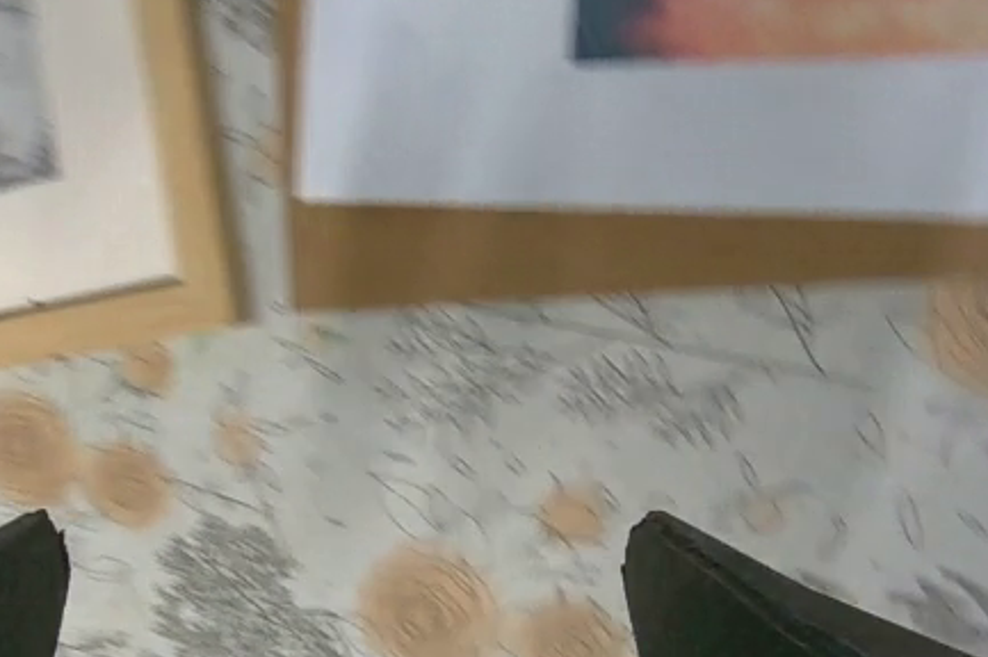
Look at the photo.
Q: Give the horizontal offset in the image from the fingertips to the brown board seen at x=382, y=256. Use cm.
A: Best guess: 1.1 centimeters right.
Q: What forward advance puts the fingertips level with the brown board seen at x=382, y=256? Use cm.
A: 13.3 centimeters along the approach axis.
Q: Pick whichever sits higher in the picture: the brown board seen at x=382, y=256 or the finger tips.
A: The brown board seen at x=382, y=256 is higher in the picture.
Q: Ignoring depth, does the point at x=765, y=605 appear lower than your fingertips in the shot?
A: Yes.
